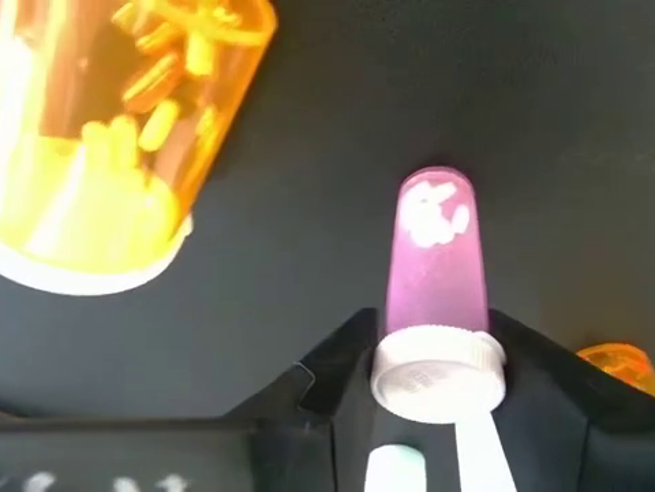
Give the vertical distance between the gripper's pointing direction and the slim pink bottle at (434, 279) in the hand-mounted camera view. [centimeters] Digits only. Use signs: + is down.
-1.7

